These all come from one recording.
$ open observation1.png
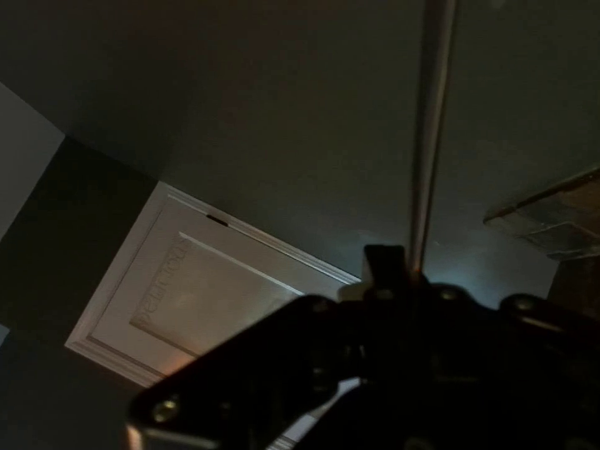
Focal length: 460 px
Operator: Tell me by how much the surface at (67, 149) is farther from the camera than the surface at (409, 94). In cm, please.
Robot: around 134.4 centimeters
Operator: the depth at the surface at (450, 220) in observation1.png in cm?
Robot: around 68.4 centimeters
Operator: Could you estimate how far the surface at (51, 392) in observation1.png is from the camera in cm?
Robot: around 177.7 centimeters
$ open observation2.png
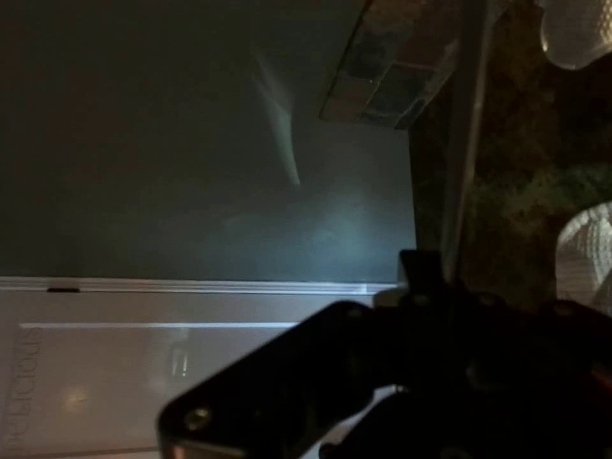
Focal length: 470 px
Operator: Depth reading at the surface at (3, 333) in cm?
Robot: around 146.0 centimeters
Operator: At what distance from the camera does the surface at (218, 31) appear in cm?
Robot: around 42.5 centimeters
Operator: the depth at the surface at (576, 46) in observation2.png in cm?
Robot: around 19.9 centimeters
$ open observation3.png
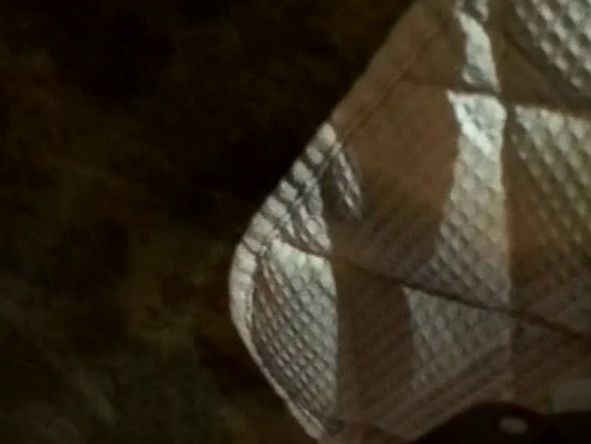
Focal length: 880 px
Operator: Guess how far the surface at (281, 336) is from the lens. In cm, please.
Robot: around 24.3 centimeters
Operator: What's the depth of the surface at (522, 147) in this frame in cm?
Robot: around 16.7 centimeters
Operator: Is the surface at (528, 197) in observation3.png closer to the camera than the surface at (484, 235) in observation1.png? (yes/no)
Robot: yes
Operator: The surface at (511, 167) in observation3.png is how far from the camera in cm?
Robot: around 17.0 centimeters
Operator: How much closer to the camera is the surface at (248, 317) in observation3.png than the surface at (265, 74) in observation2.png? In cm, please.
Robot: 23.4 centimeters
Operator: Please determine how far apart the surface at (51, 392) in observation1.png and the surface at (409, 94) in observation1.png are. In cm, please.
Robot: around 188.6 centimeters
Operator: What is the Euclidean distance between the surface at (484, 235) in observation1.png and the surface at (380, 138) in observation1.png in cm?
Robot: around 24.7 centimeters
